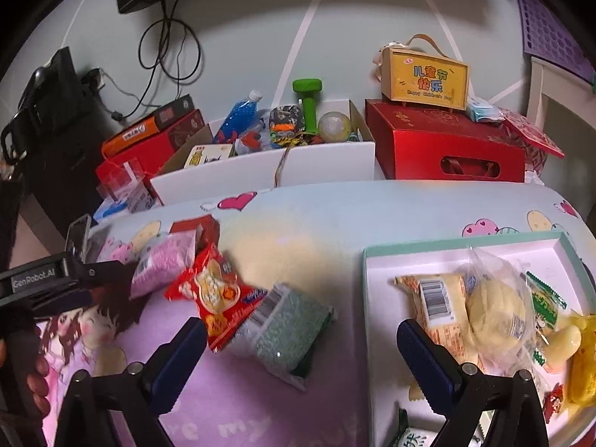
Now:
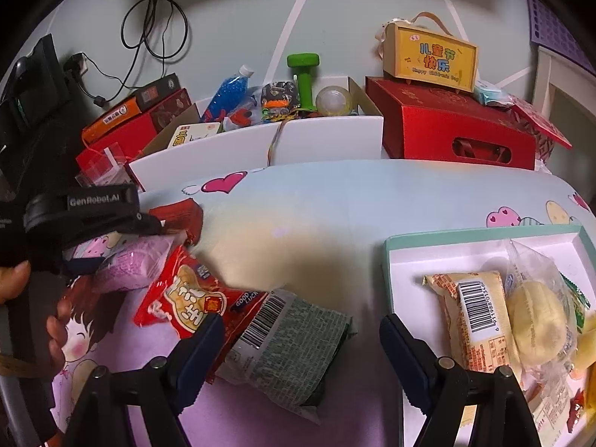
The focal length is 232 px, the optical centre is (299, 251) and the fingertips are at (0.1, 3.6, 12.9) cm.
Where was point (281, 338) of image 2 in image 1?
[278, 320]
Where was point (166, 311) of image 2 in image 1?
[193, 292]
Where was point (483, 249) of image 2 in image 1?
[454, 256]
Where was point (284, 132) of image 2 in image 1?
[288, 158]
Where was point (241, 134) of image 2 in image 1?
[251, 158]
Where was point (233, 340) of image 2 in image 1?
[240, 322]
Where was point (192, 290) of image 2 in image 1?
[216, 279]
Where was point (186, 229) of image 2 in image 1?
[206, 239]
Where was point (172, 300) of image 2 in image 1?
[200, 284]
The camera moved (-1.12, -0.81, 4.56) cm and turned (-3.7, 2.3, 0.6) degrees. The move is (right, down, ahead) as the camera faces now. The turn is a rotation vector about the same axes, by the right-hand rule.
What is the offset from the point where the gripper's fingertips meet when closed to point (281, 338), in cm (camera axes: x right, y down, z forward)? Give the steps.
Match in image 1: (278, 320)
Lens distortion: small
Corrected for the turn = (278, 320) rotated by (3.7, -2.3, -0.6) degrees = (270, 304)
Disparity in y = 304 - 338 = -34 px
Pixels from centre = 304 - 251 = 53 px
Depth = (focal length * move down - pixels from centre * move ahead) / disparity = (232 * (-0.81) - 53 * 4.56) / (-34) = (-187.92 - 241.68) / (-34) = -429.6 / (-34) = 12.6 cm
Right of the camera ~ -1.1 cm
Down from the camera ~ 5.0 cm
From the fingertips = (right, down, depth) - fingertips = (-1.1, 5.0, 12.6) - (0.1, 3.6, 12.9) = (-1.2, 1.4, -0.3) cm
Between the fingers? maybe
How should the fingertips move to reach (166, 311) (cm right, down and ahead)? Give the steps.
Match in image 1: (193, 292)
Lens distortion: too large to triangulate
Depth ~ 12.7 cm
Right of the camera ~ -8.5 cm
Down from the camera ~ 3.8 cm
From the fingertips = (right, down, depth) - fingertips = (-8.5, 3.8, 12.7) - (0.1, 3.6, 12.9) = (-8.6, 0.2, -0.2) cm
Between the fingers? no
